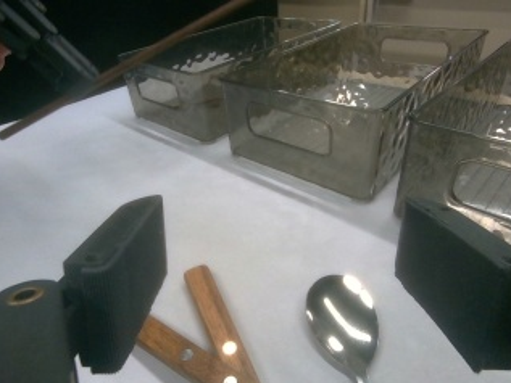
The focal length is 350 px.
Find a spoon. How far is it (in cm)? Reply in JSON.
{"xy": [340, 311], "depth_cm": 18.5}
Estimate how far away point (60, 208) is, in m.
0.302
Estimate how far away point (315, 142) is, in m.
0.360
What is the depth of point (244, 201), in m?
0.288
